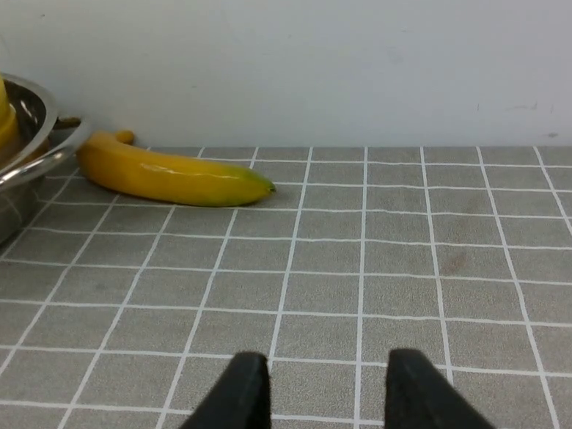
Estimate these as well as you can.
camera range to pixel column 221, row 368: 0.360m
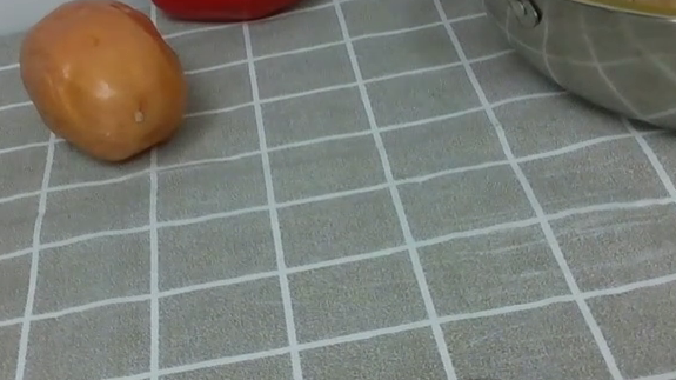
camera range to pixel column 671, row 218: 0.368m
